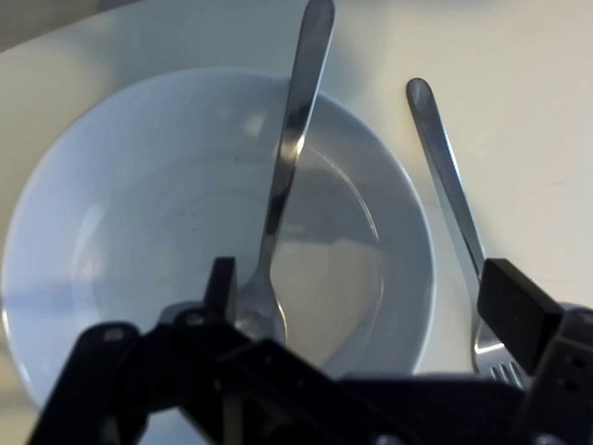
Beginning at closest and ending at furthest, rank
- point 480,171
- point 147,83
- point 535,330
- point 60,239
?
1. point 535,330
2. point 147,83
3. point 60,239
4. point 480,171

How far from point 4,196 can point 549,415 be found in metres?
0.258

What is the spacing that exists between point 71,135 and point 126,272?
72 mm

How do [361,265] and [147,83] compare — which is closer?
[147,83]

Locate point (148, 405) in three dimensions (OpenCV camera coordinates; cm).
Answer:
(-3.7, 4.6, 11.1)

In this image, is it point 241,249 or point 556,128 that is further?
point 556,128

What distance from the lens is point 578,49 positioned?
0.261 metres

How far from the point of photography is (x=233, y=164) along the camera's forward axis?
0.229m

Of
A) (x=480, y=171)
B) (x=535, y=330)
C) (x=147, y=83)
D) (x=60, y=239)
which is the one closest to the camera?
(x=535, y=330)

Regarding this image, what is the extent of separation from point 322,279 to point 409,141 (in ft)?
0.293

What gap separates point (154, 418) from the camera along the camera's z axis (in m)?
0.209

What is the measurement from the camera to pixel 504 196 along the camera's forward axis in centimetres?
25.1

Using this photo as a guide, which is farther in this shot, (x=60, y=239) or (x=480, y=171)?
(x=480, y=171)

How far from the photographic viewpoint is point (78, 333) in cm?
21.4

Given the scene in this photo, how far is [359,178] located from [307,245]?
0.044 meters

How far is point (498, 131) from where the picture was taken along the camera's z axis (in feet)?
0.834

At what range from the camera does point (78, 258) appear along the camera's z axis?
216mm

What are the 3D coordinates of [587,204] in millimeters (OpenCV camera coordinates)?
(157, -10, 254)

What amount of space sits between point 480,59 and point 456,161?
2.32 inches

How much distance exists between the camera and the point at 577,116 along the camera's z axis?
10.15 inches

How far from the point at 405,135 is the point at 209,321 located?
0.175 m

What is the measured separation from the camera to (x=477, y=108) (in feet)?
0.834

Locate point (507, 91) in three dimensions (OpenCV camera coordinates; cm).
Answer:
(11.5, -7.2, 25.6)
